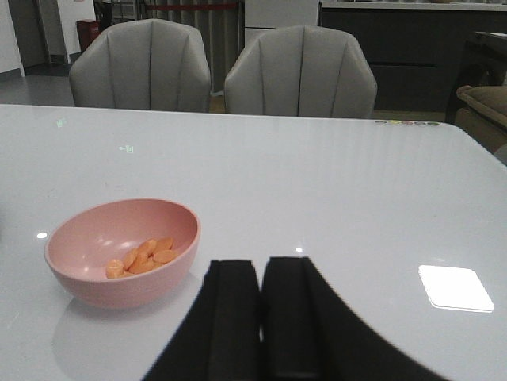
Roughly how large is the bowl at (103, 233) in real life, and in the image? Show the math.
True size ≈ 12.3 cm
Edge pixels: (52, 272), (198, 235)
Apparent size = sqrt((198 - 52)^2 + (272 - 235)^2) = 151 px
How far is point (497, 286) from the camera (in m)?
0.388
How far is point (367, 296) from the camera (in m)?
0.371
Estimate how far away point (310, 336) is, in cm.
8.7
